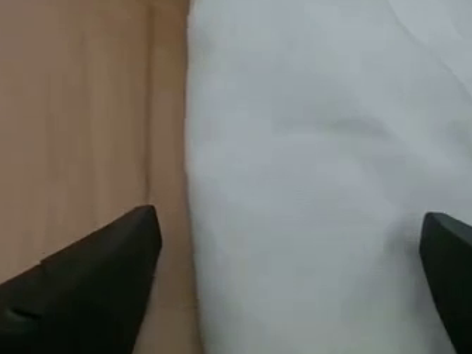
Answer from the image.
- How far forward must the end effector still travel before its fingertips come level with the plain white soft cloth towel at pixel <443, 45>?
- Around 6.2 cm forward.
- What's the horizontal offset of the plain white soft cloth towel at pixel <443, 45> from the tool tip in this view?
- Just about 5.4 cm to the right.
